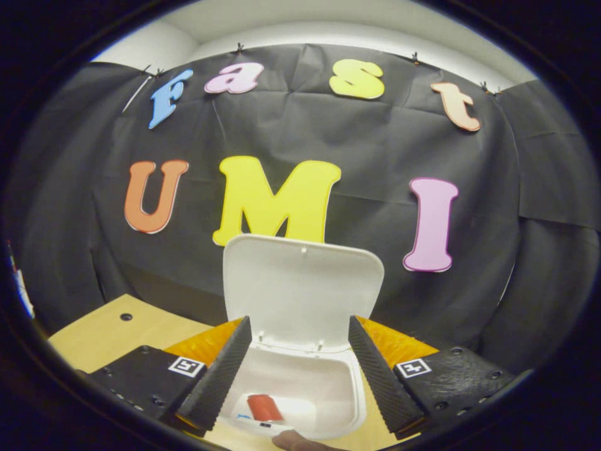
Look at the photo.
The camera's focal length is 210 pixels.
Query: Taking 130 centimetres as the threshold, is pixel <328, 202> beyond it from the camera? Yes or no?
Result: no
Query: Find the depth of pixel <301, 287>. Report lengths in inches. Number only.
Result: 8.7
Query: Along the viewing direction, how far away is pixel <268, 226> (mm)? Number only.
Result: 546
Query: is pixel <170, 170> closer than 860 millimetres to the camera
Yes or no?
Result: yes
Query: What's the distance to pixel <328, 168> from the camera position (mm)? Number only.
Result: 525
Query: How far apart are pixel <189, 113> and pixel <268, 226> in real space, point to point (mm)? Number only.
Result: 595
